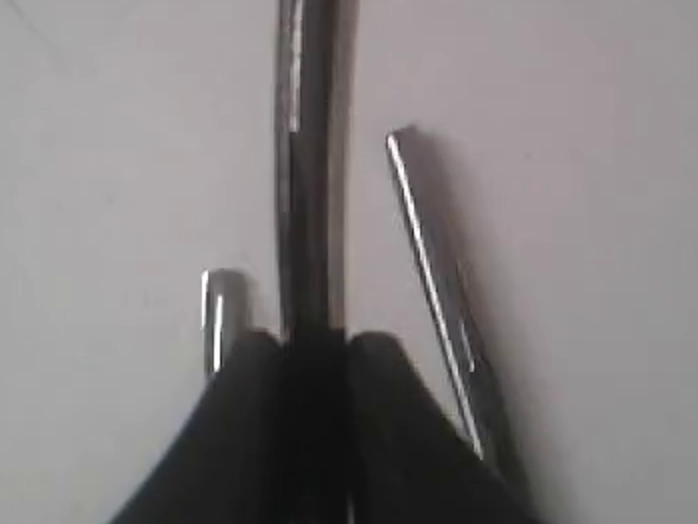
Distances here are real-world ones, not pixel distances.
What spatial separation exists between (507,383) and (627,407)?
0.028 metres

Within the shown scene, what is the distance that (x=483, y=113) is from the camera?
261 millimetres

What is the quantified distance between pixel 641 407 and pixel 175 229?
12.9cm

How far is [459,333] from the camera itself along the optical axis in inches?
9.88

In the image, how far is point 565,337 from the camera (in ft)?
0.810

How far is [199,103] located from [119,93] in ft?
0.084

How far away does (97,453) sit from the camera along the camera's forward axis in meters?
0.268

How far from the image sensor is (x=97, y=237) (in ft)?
0.912

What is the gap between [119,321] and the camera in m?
0.272

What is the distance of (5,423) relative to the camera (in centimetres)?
27.4

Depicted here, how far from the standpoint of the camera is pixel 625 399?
242 mm

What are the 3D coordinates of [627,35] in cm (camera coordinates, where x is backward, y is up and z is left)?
(-25.6, 5.9, -7.1)

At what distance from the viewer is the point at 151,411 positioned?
0.266 metres

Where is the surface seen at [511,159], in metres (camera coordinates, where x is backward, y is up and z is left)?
(-0.257, 0.027, -0.042)

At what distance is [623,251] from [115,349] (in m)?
0.137

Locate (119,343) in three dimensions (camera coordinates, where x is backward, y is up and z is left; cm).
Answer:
(-27.1, -2.2, 6.4)

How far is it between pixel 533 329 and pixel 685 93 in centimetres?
7.0

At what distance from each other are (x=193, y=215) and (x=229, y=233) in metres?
0.012
